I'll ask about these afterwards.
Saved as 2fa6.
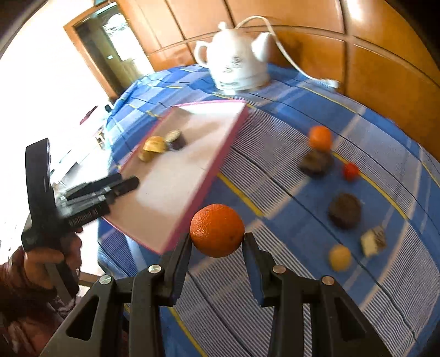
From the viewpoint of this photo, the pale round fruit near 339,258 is 126mm away.
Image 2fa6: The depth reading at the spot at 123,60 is 2677mm.
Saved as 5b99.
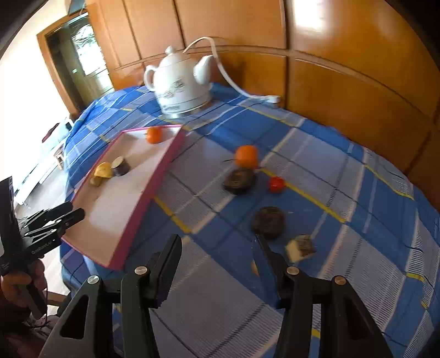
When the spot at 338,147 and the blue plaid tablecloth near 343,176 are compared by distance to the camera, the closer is the blue plaid tablecloth near 343,176.
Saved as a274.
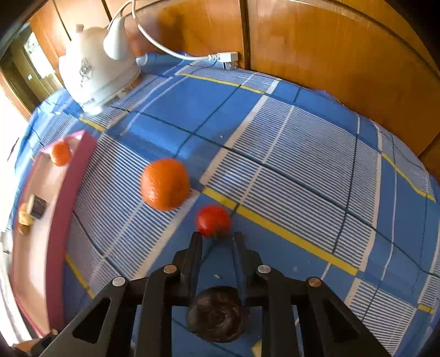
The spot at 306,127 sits 162mm from the camera.
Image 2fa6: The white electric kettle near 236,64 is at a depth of 296mm.
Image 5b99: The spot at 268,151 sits 292mm from the camera.
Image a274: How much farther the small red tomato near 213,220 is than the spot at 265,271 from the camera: 39mm.
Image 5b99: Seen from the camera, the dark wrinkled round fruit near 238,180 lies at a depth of 231mm.
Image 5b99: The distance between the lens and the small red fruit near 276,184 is 230mm.
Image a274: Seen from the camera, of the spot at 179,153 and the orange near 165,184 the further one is the spot at 179,153.
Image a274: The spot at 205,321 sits 87mm from the camera.
